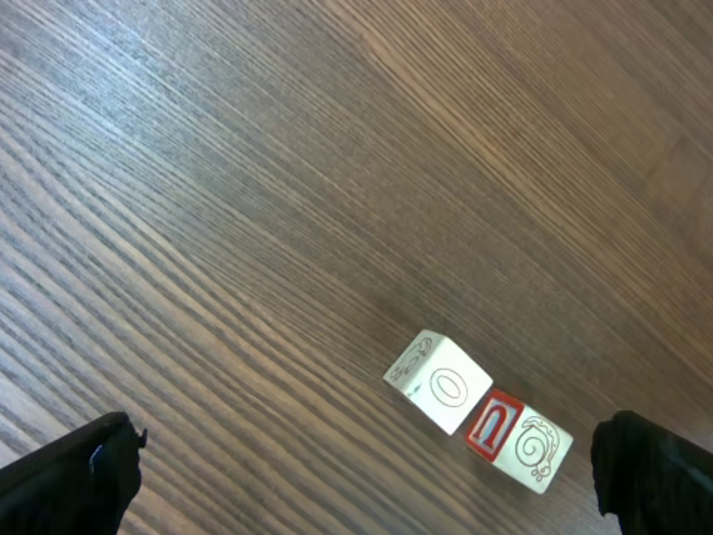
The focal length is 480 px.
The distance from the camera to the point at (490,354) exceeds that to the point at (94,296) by 0.037 m.
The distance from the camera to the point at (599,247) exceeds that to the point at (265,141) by 0.037 m.
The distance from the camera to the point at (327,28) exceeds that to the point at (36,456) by 0.146 m.
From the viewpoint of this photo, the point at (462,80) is 0.235 m away.
